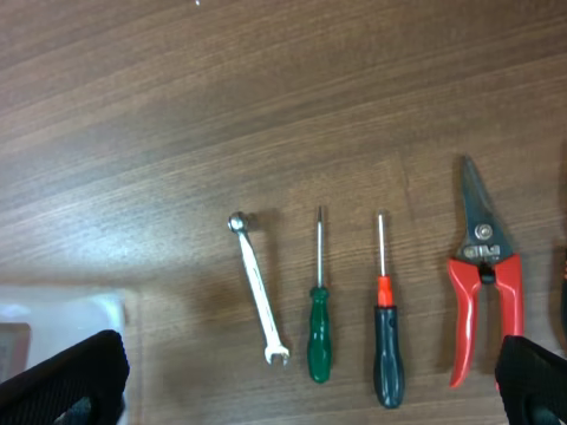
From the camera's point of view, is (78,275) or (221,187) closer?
(221,187)

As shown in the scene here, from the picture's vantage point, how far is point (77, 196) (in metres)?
0.368

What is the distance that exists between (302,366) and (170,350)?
11.7cm

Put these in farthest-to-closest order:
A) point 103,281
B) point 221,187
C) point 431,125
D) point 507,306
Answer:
point 103,281
point 221,187
point 431,125
point 507,306

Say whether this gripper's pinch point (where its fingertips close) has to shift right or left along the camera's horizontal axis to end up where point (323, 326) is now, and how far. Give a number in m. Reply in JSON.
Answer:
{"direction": "right", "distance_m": 0.024}

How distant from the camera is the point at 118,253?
356 millimetres

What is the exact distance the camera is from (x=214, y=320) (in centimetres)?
33.2

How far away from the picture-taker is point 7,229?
384 millimetres

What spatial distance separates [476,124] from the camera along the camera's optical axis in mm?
288

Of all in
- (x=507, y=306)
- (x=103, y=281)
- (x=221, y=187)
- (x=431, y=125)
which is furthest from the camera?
(x=103, y=281)

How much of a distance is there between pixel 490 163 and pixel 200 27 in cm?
27.3

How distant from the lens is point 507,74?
0.284m

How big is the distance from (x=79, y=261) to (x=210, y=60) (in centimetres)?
21.8

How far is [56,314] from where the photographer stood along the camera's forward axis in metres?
0.368

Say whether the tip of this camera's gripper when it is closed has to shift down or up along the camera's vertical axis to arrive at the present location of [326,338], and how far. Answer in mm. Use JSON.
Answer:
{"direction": "down", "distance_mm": 63}

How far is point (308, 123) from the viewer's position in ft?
1.048

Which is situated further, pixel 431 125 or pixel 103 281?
pixel 103 281

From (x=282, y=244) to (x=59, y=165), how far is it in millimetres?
227

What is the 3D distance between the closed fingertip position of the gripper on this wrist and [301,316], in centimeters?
22.6

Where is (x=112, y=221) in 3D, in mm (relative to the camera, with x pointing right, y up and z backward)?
(-154, -8, -358)

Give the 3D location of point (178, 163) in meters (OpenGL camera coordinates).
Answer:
(-0.091, 0.043, -0.345)

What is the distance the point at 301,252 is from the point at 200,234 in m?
0.091

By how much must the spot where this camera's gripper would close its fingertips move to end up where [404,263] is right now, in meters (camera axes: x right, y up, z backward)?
(0.089, -0.006, -0.203)

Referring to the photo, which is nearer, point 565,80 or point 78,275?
point 565,80

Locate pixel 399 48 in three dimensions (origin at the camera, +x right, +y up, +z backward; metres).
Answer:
(0.095, 0.133, -0.304)

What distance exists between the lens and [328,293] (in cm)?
30.9

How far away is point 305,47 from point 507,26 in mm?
161
